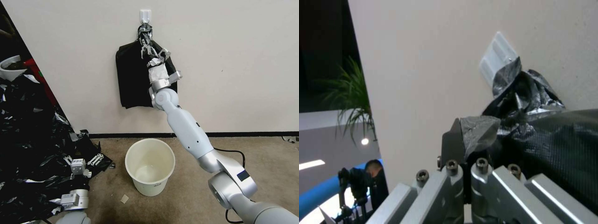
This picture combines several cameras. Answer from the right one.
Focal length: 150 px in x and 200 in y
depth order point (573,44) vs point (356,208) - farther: point (356,208)
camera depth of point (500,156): 10.9 cm
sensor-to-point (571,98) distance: 12.9 cm
